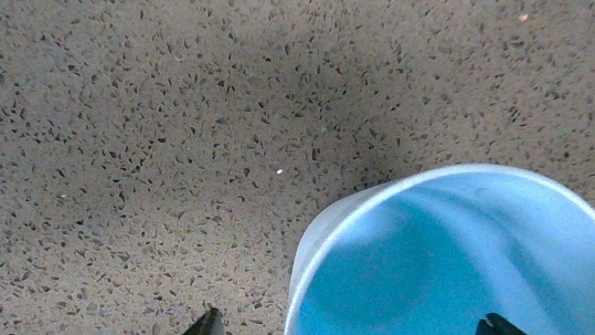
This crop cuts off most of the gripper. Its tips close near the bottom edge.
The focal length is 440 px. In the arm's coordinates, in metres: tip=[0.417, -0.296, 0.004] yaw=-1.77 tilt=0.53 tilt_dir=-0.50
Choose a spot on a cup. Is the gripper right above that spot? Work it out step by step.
Cup: at (402, 265)
Where the gripper would land: (297, 286)
Gap right in the picture ≈ 0.039 m
Gap up in the picture ≈ 0.009 m
Picture right, in the arm's axes = (cos(yaw), sin(yaw)) = (cos(-1.77), sin(-1.77)) = (-0.198, -0.980)
Picture up, in the arm's axes = (-sin(yaw), cos(yaw)) = (0.980, -0.198)
Move = gap right × picture right + gap up × picture up = 0.039 × (-0.198, -0.980) + 0.009 × (0.980, -0.198) = (0.001, -0.040) m
New position = tip + move = (0.417, -0.296) + (0.001, -0.040) = (0.418, -0.336) m
Length of the move = √(0.001² + (-0.040)²) = 0.040 m
Lined up (within 0.02 m)? 0.040 ≥ 0.02, so no
